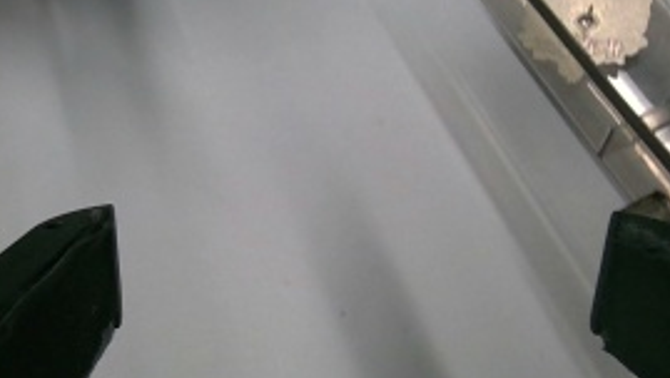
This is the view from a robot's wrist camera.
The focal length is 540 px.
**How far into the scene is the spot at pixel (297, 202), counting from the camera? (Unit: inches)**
7.9

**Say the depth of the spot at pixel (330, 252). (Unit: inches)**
7.5

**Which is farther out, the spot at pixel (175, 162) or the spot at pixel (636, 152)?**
spot at pixel (175, 162)

